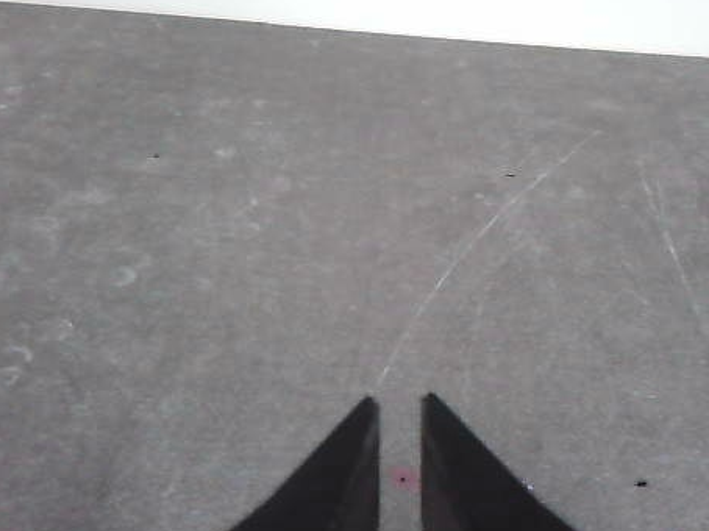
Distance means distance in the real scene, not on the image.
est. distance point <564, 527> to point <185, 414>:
9 in.
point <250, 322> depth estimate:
13 in.
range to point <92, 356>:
12 in.
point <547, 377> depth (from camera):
12 in.
